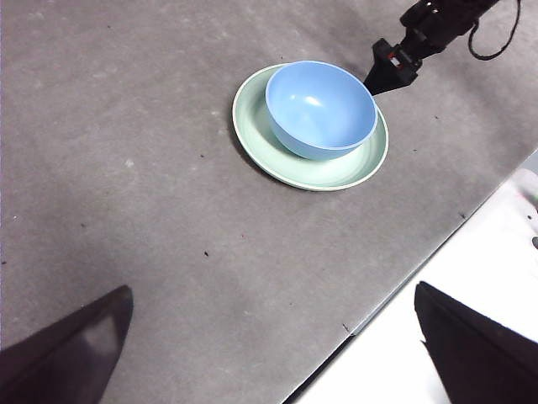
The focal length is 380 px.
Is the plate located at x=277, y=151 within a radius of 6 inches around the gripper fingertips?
no
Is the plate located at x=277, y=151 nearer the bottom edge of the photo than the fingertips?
no
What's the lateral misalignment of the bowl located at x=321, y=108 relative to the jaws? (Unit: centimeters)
right: 6.1 centimeters
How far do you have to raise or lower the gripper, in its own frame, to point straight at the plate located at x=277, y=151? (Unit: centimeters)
down: 3.4 centimeters
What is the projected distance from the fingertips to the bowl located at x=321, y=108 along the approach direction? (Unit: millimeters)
about 420 millimeters
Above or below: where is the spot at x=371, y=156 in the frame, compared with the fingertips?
above
